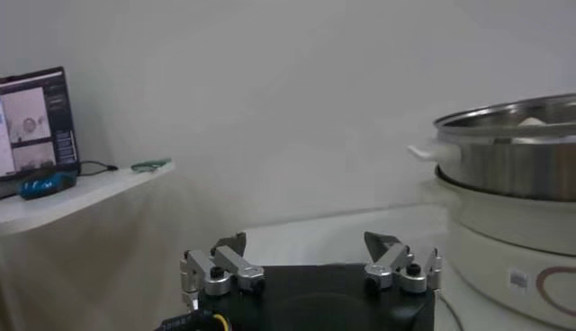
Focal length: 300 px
Estimate the distance between the camera and the lit screen at x=34, y=108.
~68.3 centimeters
Distance of the spot at pixel x=342, y=237 from the lens?
~61.2 centimeters
Please determine how far apart the spot at pixel x=274, y=83 and the lit screen at x=34, y=108 are.
~56.2 centimeters
